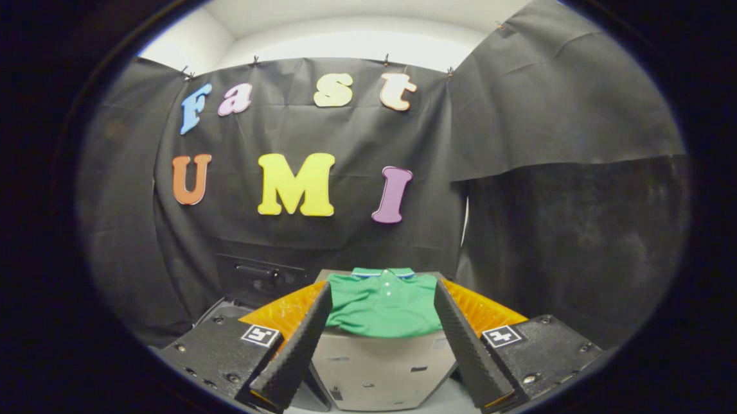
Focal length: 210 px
Need depth of the spot at pixel x=541, y=95 from the camera. Give it in metres. 0.323 metres
Does the photo show a folded green polo shirt? Yes or no? Yes
